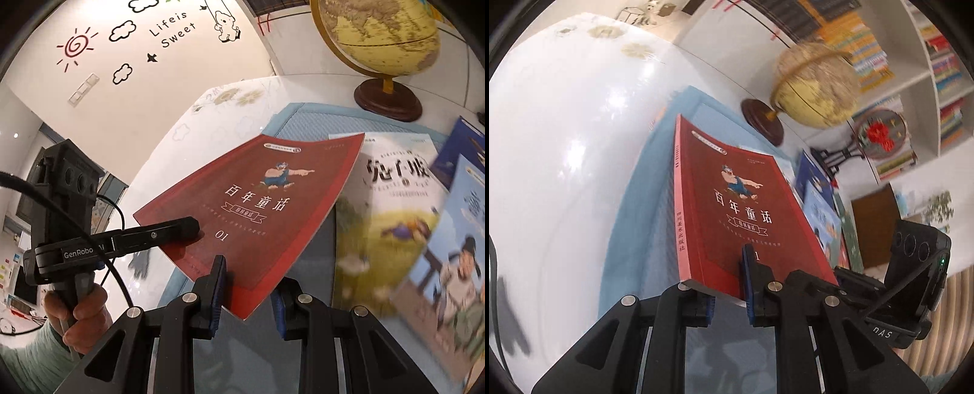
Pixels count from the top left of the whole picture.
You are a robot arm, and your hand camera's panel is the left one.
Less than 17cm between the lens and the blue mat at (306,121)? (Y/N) N
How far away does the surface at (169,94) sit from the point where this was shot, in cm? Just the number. 115.1
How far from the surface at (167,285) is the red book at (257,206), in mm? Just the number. 188
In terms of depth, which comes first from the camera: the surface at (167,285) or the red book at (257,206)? red book at (257,206)
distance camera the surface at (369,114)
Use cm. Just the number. 21.0
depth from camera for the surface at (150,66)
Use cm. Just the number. 93.3
